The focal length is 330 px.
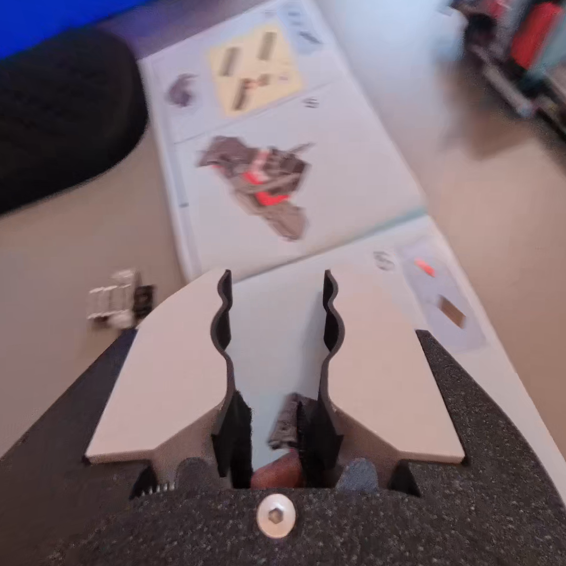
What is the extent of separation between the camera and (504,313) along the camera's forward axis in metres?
0.141

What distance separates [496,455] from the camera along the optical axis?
0.204 ft

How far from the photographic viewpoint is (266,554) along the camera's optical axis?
0.147 feet

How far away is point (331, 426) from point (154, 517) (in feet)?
0.124

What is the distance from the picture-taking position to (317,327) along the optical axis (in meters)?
0.153

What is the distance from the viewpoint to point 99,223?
0.654 feet

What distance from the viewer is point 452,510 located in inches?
2.11

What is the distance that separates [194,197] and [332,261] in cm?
9.1

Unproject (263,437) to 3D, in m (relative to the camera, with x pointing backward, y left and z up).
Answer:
(-0.141, 0.009, -0.068)

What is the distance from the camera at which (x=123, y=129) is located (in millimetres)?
205

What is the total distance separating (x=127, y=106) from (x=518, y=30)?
8.32 inches

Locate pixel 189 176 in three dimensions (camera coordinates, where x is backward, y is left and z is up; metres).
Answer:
(-0.198, 0.057, 0.064)

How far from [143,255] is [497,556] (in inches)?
7.36

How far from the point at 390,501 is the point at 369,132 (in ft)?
0.595

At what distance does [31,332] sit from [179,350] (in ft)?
0.494

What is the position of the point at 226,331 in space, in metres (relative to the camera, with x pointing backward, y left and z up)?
(-0.105, 0.019, -0.016)

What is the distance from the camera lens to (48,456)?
0.060m

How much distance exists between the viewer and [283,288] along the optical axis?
0.534 ft
